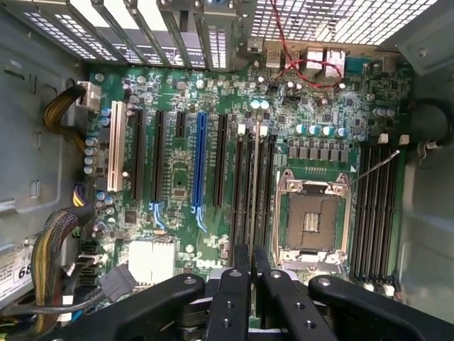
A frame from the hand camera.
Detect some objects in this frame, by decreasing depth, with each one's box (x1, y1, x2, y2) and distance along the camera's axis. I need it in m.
- green motherboard: [77, 58, 412, 289]; 0.279 m
- red wire: [270, 0, 342, 89]; 0.233 m
- black cable connector: [99, 264, 137, 303]; 0.220 m
- braided cable bundle: [31, 209, 78, 333]; 0.198 m

